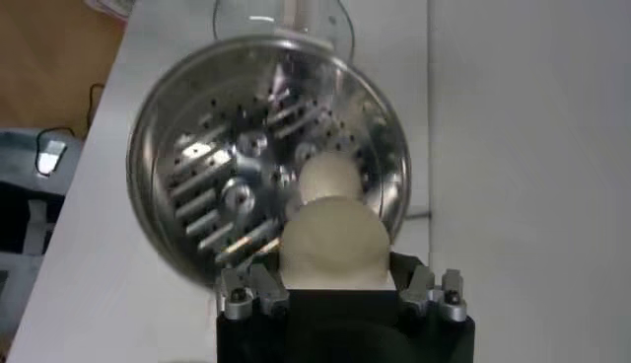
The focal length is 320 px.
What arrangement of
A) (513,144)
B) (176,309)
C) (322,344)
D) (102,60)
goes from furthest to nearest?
(102,60) → (176,309) → (513,144) → (322,344)

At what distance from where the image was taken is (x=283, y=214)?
1.305ft

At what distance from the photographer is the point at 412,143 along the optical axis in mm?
639

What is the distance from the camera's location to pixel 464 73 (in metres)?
0.577

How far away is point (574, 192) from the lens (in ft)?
1.109

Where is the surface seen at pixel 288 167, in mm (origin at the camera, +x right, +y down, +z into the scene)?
(-39, -20, 414)

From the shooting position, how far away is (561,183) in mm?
354

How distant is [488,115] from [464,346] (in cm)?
44.3

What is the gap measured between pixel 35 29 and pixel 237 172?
4.759 feet

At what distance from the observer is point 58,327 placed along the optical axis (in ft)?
1.421

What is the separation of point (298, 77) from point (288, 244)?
28.4 cm

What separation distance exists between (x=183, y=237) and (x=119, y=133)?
0.903 feet

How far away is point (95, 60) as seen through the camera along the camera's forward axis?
1.275m

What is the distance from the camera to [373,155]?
423 millimetres

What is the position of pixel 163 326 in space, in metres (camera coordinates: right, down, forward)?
(-0.224, 0.205, 0.459)

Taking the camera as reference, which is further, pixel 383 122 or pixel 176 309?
pixel 176 309

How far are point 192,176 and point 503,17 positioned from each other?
51.8cm

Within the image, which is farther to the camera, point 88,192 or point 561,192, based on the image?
point 88,192

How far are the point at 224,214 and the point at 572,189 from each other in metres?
0.386

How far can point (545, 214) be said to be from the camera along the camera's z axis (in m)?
0.366

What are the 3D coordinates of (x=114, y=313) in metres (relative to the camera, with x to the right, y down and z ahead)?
(-0.288, 0.184, 0.451)

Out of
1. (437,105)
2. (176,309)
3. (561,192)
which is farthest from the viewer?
(437,105)

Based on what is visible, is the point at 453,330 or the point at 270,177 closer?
the point at 453,330
